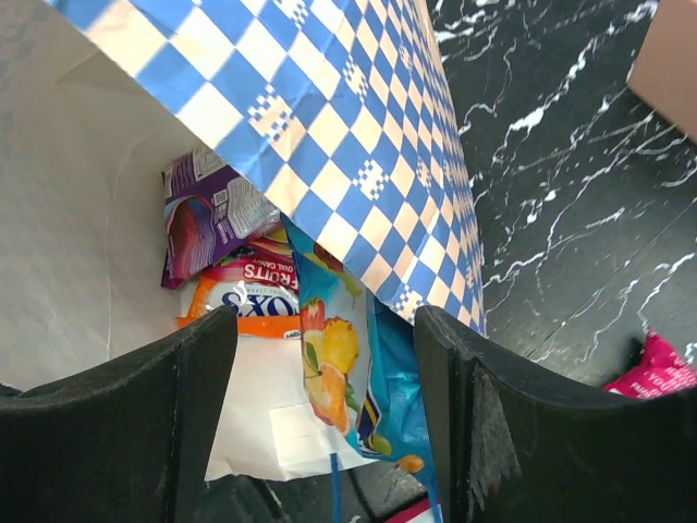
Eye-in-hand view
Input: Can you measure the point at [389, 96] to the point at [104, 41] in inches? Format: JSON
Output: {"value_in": 4.1}
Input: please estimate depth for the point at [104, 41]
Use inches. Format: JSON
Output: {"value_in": 3.5}
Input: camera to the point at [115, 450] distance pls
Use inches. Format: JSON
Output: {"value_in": 2.6}
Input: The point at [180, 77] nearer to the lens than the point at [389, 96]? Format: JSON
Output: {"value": true}
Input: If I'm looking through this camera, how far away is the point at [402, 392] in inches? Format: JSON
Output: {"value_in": 7.6}
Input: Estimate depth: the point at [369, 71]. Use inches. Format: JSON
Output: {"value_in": 6.1}
